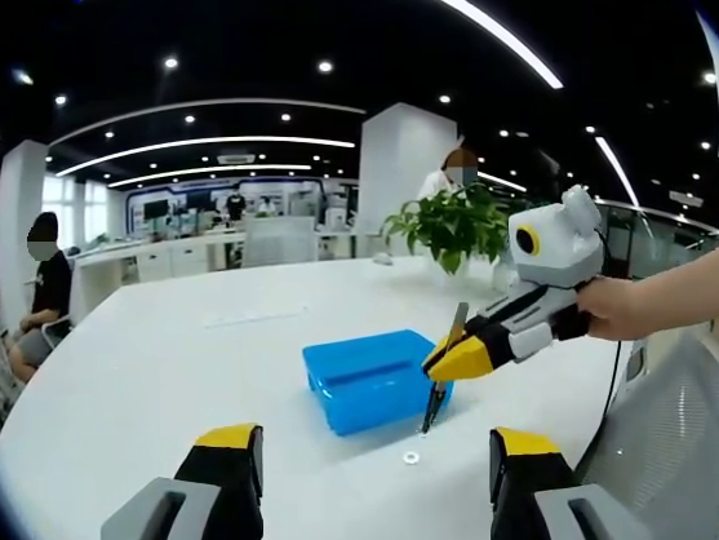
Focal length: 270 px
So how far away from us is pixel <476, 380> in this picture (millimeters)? 345 mm.
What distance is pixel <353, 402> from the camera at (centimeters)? 23.8 cm.
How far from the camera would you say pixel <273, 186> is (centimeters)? 477.8 cm.
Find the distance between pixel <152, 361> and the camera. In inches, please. 13.9 in.
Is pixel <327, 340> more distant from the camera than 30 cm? Yep.
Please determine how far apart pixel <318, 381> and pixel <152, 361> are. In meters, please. 0.331 m.
